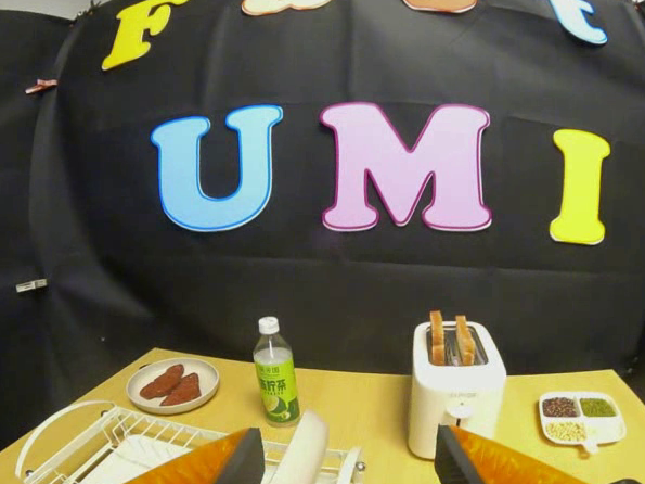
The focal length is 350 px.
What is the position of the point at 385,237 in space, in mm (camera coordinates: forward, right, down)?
(695, 123, -12)

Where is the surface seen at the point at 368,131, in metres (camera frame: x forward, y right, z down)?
(0.662, 0.084, -0.249)

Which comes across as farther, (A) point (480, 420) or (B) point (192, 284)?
(B) point (192, 284)

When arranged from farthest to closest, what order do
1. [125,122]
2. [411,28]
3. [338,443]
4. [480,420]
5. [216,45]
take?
[125,122] → [216,45] → [411,28] → [338,443] → [480,420]

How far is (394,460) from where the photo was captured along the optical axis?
40.3 cm

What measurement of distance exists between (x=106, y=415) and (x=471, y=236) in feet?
2.47

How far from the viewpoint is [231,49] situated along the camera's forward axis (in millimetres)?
684

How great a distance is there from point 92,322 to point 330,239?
2.465 feet

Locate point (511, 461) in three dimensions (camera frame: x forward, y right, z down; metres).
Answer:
(0.087, 0.065, 0.086)

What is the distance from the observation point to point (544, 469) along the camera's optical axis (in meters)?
0.08

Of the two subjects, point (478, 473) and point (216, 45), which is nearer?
point (478, 473)

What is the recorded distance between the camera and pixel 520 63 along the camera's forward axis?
1.960 feet

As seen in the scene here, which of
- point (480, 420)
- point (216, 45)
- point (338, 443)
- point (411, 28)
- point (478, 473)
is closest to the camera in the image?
point (478, 473)

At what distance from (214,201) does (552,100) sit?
0.78 metres

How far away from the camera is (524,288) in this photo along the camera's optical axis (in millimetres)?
674

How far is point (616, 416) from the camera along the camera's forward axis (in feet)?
1.21

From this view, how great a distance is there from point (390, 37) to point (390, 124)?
242 mm

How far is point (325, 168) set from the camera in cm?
69.0

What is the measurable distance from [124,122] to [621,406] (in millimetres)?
1308

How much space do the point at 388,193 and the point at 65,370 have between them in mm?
1066

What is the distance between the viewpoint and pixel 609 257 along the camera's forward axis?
63.2cm

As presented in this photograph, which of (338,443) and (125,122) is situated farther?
(125,122)

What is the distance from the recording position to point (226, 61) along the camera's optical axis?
0.69 metres
